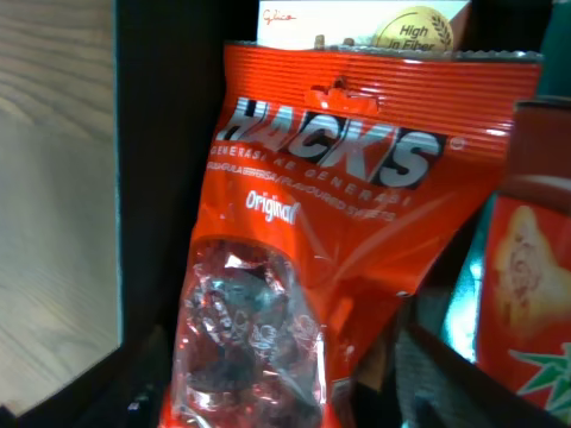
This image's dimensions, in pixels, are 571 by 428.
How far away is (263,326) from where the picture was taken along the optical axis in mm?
125

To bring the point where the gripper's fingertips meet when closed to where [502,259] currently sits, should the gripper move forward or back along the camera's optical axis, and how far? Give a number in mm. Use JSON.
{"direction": "back", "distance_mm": 24}

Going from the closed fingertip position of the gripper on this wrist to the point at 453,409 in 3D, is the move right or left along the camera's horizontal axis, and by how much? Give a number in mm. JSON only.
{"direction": "right", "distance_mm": 29}

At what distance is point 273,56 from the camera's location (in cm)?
14.0

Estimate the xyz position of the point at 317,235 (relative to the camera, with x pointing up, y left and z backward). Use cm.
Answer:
(-0.6, -0.9, -11.1)

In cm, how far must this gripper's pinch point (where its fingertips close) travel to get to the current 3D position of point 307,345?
1.9

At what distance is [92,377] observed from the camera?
6.9 centimetres

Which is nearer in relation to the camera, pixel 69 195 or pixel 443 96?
pixel 443 96

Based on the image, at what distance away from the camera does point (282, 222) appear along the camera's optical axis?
0.120m

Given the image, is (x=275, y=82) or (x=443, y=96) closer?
(x=443, y=96)

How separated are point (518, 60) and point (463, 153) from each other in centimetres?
2.6

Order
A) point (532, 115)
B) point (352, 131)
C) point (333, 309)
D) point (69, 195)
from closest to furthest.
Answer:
point (532, 115) < point (333, 309) < point (352, 131) < point (69, 195)

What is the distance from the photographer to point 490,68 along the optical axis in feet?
0.333

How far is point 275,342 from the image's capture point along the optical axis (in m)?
0.122

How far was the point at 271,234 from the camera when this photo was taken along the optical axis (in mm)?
123

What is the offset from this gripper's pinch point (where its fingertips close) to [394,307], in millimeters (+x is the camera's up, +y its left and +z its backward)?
(10, -31, -8)

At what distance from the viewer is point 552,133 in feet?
0.206

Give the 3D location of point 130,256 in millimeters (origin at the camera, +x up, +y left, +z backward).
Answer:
(-16, 58, -142)

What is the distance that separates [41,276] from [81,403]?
349mm

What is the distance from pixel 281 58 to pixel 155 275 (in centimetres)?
9.6

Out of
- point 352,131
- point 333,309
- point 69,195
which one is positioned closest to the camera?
point 333,309

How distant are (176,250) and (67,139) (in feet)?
0.577

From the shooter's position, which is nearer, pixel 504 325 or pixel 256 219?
pixel 504 325

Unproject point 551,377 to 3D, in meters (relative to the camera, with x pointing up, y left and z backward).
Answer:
(-0.028, -0.046, -0.067)

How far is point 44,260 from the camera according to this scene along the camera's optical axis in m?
0.339

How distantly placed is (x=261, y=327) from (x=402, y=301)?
4.8cm

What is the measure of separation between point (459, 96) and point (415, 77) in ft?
0.046
